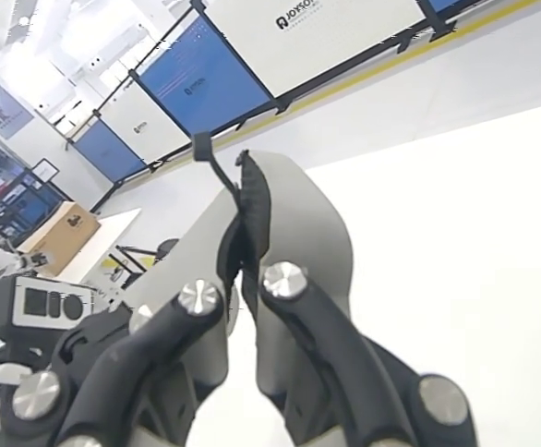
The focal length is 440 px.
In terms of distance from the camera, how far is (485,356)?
322 millimetres

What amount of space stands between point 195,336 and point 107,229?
176.0 centimetres

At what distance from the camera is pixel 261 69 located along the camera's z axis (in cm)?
306.3

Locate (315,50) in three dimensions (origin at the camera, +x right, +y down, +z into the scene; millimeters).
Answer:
(324, -1180, 2742)

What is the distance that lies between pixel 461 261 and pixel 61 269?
1696 mm

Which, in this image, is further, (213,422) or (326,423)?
(213,422)

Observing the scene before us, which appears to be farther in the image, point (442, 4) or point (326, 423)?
point (442, 4)

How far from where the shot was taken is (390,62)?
2.453m

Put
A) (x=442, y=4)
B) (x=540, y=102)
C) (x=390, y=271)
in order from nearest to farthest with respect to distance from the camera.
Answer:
(x=390, y=271)
(x=540, y=102)
(x=442, y=4)

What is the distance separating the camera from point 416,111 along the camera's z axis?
1947 millimetres

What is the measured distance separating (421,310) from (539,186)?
159 mm

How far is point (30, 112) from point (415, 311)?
5.928 metres

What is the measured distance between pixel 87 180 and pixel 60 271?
165.74 inches

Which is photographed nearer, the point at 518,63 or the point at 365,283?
the point at 365,283

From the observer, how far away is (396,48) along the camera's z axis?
2.538 m

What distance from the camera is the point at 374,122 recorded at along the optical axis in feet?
6.985

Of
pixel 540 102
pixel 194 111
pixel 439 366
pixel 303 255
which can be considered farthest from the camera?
pixel 194 111

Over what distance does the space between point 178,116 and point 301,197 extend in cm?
405.8

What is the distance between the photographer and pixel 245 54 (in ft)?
9.956

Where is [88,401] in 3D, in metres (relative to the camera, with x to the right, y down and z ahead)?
(-0.029, 0.029, 0.069)

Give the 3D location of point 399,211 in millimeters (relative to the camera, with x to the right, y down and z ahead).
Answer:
(155, -17, 502)

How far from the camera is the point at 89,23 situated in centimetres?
534.9

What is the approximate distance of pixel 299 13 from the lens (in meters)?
2.583
